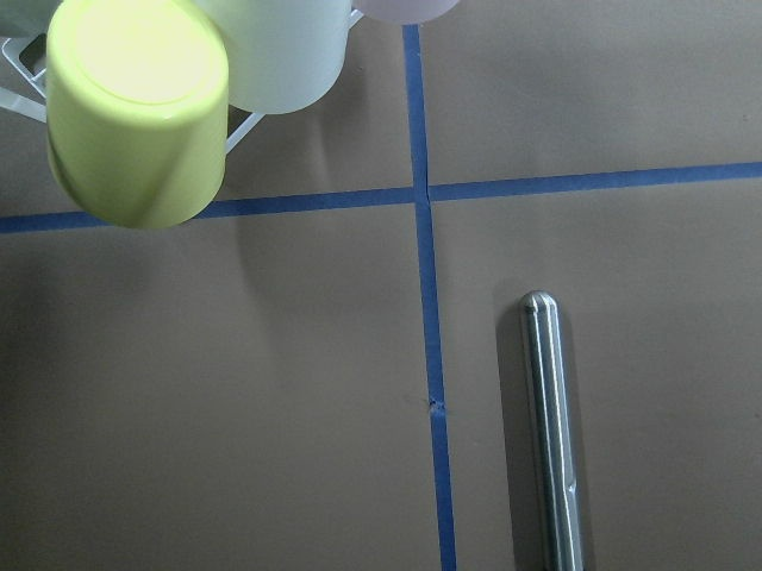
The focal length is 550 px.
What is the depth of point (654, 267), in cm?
34.5
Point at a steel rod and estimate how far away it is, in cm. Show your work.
Location: (550, 430)
Edges: (535, 433), (571, 430)
Size in pixels = √((571 - 535)² + (433 - 430)²) = 36 px
Real size ≈ 2.1 cm
Distance from the camera = focal length · real size / size in pixels = 550 · 2.1 / 36 = 32.1 cm
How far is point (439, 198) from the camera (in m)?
0.339
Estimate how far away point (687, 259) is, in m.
0.346
